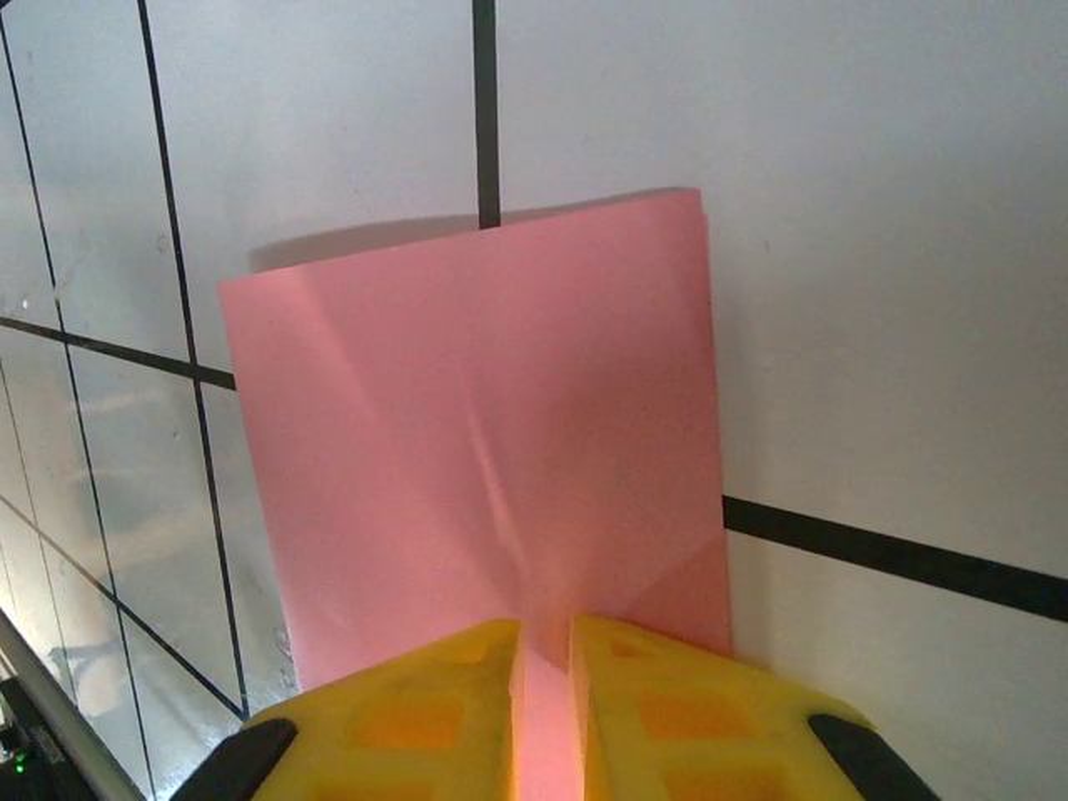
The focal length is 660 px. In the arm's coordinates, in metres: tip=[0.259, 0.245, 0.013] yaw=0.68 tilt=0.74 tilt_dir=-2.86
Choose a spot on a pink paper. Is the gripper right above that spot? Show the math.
Pink paper: pixel (479, 409)
Going straight down, the gripper lands at: (559, 643)
Offset right in the image ~ -0.013 m
Offset up in the image ~ 0.033 m
Image right, in the arm's axes = (cos(yaw), sin(yaw)) = (cos(0.68), sin(0.68)) = (0.778, 0.629)
Image up, in the arm's axes = (-sin(yaw), cos(yaw)) = (-0.629, 0.778)
Move = offset right * image right + offset up * image up = -0.013 * (0.778, 0.629) + 0.033 * (-0.629, 0.778) = (-0.031, 0.017) m
New position = tip + move = (0.259, 0.245) + (-0.031, 0.017) = (0.228, 0.262) m
Length of the move = sqrt((-0.031)**2 + 0.017**2) = 0.035 m
Lined up (within 0.02 m)? 0.035 >= 0.02, so no
